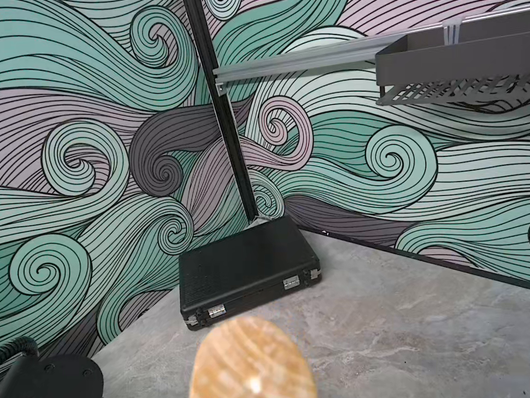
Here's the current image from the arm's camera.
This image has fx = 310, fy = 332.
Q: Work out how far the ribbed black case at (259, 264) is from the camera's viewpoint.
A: About 27.0 in.
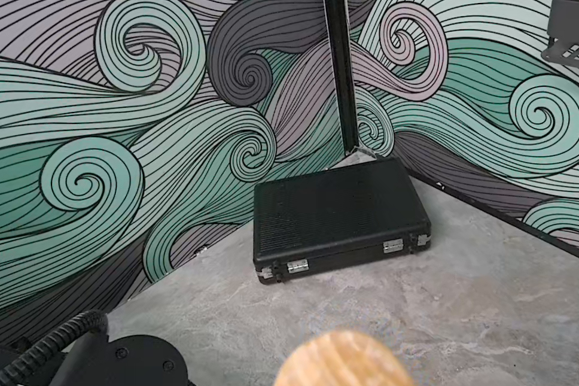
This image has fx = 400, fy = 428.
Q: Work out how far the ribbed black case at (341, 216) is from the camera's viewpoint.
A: About 28.1 in.
